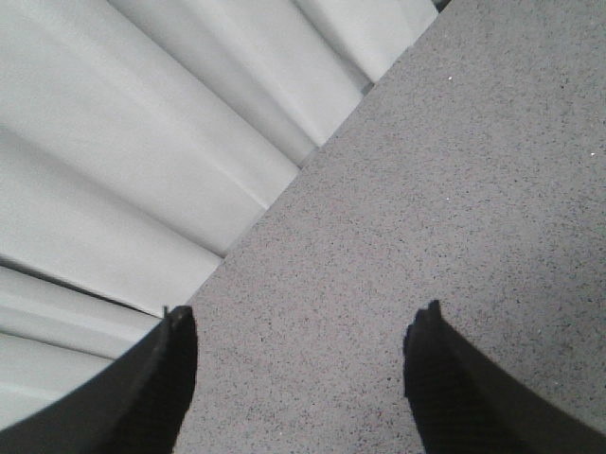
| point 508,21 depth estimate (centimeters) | 56.4 |
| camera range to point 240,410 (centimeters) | 48.8 |
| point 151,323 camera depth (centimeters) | 57.7 |
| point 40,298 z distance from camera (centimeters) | 47.0 |
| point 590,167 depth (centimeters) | 43.1 |
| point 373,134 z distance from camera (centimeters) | 58.3 |
